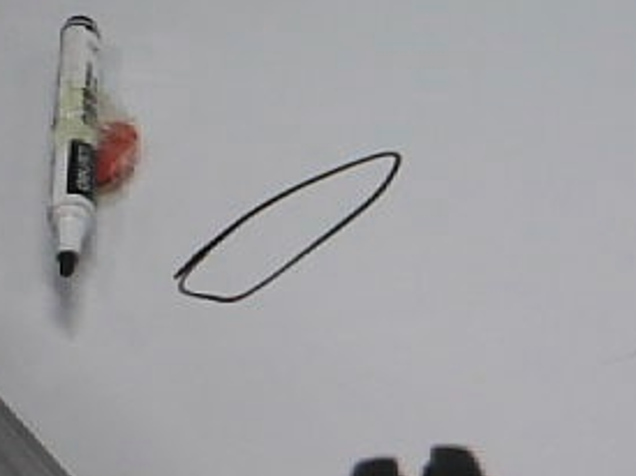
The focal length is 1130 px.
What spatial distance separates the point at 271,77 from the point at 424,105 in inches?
2.73

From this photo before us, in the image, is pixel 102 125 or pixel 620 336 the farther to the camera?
pixel 102 125

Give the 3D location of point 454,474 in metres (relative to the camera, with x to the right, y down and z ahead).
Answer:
(0.013, 0.022, 0.106)

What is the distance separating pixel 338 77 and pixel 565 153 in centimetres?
10.1

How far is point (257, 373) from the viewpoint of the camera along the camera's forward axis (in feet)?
1.132

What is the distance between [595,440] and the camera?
290 millimetres

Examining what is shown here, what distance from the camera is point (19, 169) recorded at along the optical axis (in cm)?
45.3

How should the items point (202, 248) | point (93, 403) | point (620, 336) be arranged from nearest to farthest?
point (620, 336) → point (93, 403) → point (202, 248)

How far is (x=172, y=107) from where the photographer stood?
0.444m

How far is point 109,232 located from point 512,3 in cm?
16.7

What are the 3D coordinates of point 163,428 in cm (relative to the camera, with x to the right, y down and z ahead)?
(-4.6, 5.7, 34.5)

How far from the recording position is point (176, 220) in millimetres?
402

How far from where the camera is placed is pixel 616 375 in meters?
0.300

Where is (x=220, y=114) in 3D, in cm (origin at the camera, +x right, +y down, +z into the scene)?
(-3.6, -4.7, 43.0)

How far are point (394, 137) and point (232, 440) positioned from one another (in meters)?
0.120

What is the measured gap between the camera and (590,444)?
289 millimetres

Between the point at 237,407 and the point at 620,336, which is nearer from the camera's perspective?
the point at 620,336

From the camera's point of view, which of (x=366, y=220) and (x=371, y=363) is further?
(x=366, y=220)

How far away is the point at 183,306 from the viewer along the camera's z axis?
37.4 centimetres

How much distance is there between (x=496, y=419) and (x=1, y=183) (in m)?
0.235

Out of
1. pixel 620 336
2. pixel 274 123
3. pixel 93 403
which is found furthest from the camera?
pixel 274 123

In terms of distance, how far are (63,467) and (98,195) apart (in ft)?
0.382

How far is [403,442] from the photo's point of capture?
31.1 centimetres
